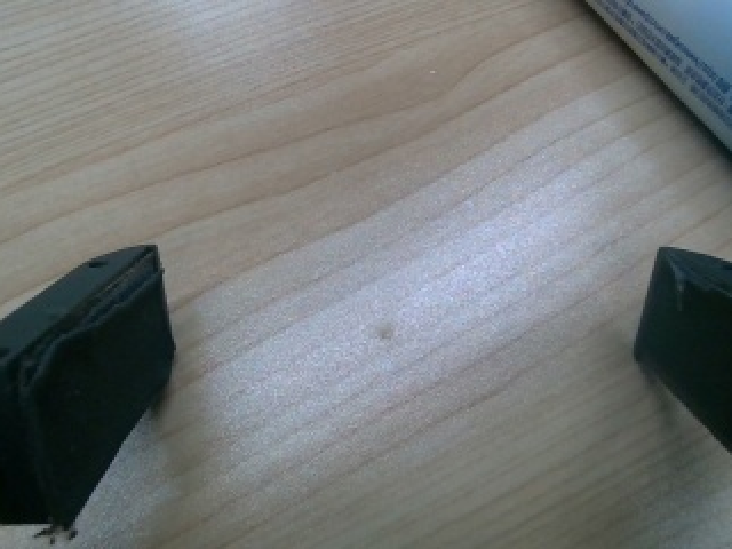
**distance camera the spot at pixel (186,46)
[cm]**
Its depth is about 13.1 centimetres.

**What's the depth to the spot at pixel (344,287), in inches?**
The depth is 4.2 inches.

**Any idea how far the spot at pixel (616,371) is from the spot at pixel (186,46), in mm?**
My estimate is 130 millimetres.

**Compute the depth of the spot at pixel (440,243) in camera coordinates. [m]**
0.110 metres or so.

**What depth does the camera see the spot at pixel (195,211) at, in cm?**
Looks like 11.2 centimetres.

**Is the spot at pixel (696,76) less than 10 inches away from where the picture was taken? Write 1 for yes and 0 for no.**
1

